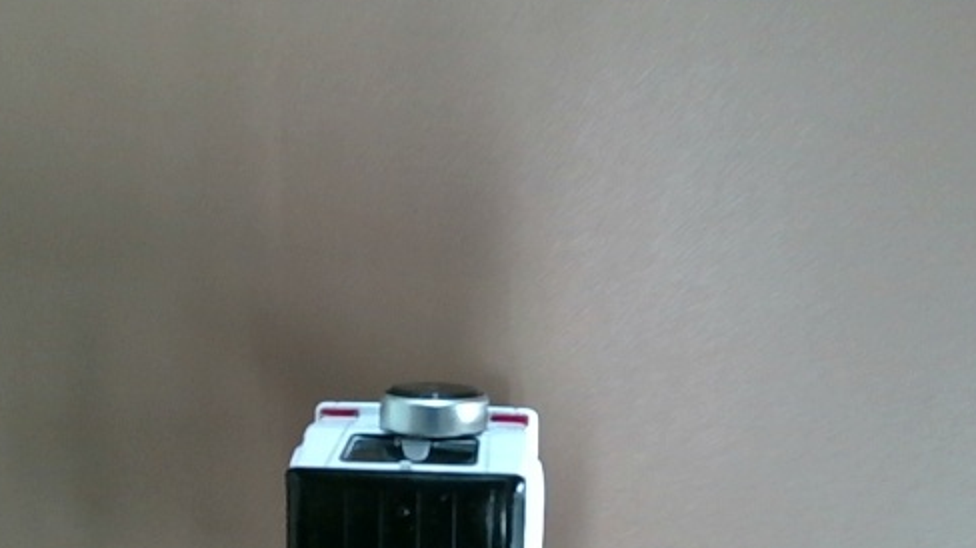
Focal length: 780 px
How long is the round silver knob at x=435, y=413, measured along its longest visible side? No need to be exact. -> About 2 cm.
